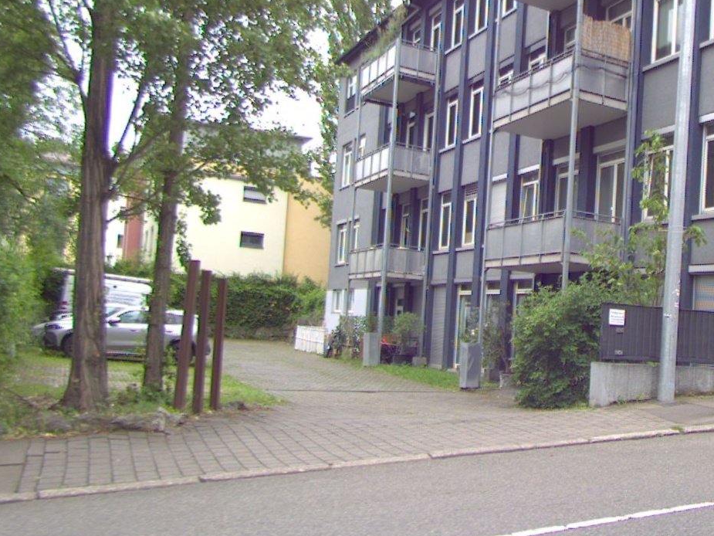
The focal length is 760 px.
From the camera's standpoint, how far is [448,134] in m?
29.8

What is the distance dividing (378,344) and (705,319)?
18.4 m

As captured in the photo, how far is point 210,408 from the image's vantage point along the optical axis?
37.7 ft

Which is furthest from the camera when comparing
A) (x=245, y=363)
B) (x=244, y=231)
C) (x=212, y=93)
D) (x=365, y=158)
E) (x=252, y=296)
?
(x=244, y=231)

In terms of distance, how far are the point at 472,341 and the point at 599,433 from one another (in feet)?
38.7

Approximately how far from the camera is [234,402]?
1302 cm

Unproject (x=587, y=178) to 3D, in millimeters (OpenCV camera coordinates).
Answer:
(6214, -2346, 19995)

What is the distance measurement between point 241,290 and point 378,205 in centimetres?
1380

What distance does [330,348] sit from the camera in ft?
108

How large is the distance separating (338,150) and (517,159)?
59.7 ft

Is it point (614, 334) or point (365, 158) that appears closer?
point (614, 334)

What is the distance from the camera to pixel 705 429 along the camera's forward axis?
916 cm

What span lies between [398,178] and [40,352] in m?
14.3

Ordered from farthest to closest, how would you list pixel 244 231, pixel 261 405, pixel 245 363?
pixel 244 231 > pixel 245 363 > pixel 261 405

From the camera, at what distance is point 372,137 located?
3590cm

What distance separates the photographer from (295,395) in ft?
52.2

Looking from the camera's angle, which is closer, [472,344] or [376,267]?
[472,344]

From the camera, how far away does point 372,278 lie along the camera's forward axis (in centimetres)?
3492

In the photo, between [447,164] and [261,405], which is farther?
[447,164]

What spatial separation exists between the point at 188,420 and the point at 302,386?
28.0ft

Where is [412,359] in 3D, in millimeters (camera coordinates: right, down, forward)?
(2066, 3270, 28309)

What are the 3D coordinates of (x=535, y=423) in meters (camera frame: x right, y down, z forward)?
(2.39, 2.02, 9.97)

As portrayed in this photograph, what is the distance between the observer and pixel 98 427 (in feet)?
30.6
